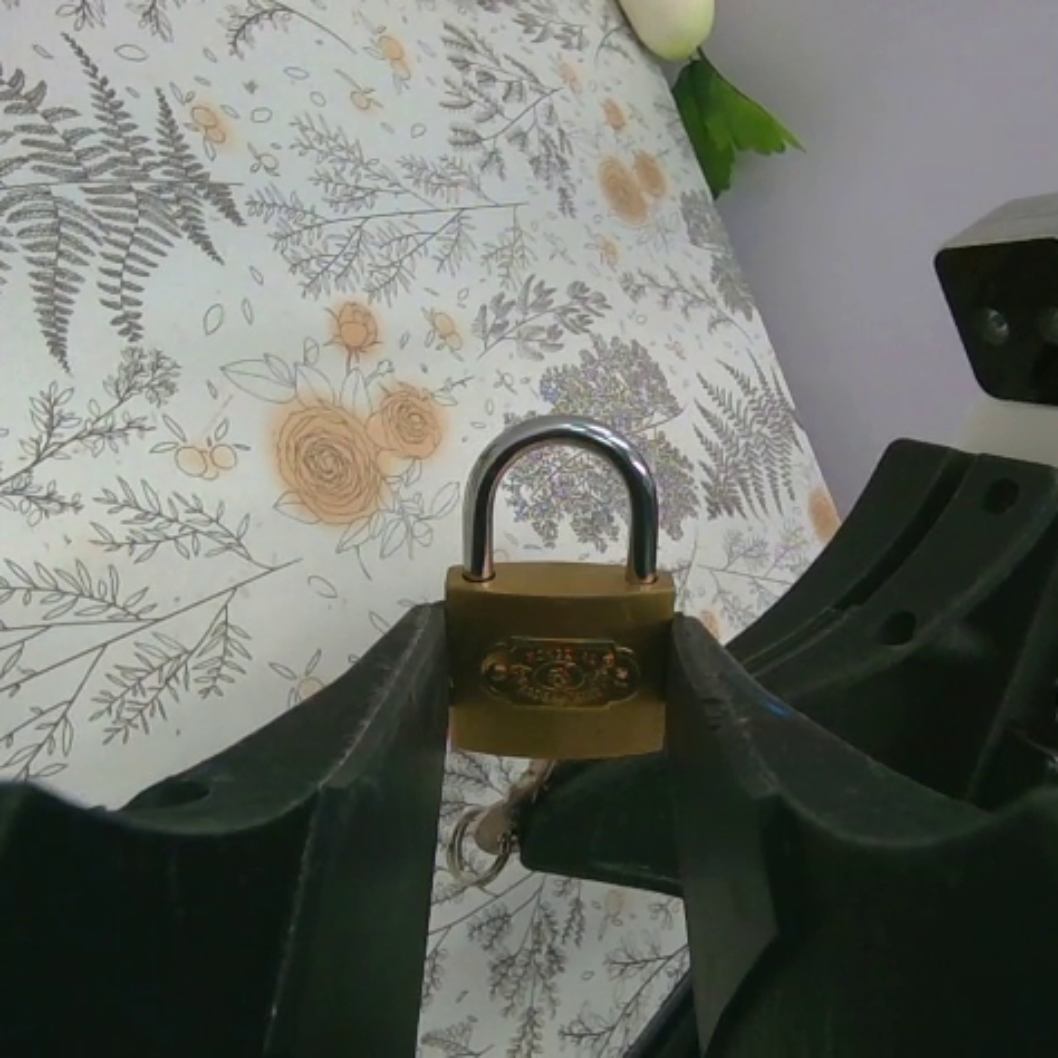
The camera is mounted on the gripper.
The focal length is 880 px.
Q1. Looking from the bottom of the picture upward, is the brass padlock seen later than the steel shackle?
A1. No.

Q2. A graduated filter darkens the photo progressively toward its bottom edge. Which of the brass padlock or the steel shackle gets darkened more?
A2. The brass padlock.

